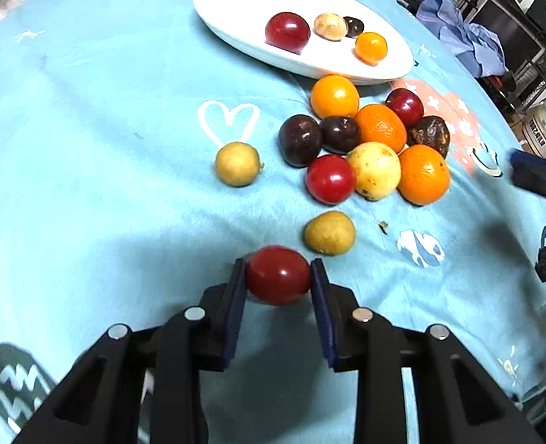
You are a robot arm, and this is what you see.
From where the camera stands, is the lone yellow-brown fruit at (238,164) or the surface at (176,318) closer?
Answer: Going with the surface at (176,318).
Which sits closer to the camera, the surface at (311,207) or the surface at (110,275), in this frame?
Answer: It's the surface at (110,275).
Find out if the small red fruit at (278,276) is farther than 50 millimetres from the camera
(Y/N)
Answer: Y
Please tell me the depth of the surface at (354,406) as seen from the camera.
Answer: 118 millimetres, roughly.
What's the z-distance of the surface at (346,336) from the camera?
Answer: I'd estimate 74 millimetres.
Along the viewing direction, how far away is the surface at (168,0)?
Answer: Somewhere near 214 millimetres.
